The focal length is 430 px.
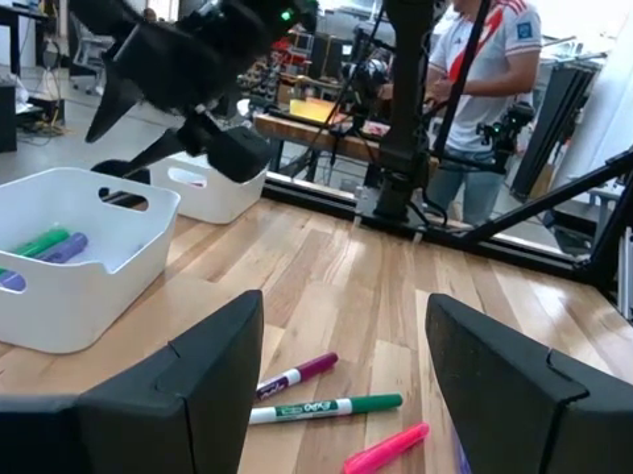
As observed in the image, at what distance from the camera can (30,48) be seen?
4.467m

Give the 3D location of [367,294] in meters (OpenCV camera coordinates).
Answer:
(0.061, 0.070, 0.518)

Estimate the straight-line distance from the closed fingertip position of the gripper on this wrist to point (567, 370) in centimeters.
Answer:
5.2

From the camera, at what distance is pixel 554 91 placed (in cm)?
315.6

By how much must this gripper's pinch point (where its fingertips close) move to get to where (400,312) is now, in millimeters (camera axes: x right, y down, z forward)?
(87, 68, 384)

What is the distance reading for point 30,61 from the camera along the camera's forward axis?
4.498 m

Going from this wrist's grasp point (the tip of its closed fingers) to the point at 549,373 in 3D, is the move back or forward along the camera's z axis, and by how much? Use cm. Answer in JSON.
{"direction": "back", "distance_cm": 4.3}

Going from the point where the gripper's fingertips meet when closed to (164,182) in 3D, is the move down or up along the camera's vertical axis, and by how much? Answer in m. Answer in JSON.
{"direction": "up", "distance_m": 0.097}

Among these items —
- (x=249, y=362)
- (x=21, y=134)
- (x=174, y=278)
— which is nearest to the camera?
(x=249, y=362)

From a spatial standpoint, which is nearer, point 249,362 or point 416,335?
point 249,362

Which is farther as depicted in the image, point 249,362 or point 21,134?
point 21,134

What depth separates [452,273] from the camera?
639 millimetres

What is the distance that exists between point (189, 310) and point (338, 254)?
0.847ft

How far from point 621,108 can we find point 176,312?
4116 mm

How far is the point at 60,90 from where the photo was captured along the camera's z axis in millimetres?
4732

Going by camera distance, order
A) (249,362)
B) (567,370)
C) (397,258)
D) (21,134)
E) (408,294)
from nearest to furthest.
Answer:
(567,370), (249,362), (408,294), (397,258), (21,134)

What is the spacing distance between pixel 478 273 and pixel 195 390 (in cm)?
65.7

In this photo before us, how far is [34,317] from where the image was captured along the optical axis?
0.299m

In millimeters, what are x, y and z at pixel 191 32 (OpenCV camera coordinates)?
(-93, -153, 317)

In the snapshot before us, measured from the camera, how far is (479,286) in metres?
0.612

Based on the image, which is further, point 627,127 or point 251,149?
point 627,127

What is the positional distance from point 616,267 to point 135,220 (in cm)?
72.7

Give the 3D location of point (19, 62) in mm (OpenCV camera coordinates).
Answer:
(-3103, -1822, 4412)

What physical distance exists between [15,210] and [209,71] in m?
0.239

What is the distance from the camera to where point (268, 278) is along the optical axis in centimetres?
49.9

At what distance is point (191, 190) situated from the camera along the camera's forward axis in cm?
59.3

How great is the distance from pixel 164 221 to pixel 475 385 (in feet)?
1.412
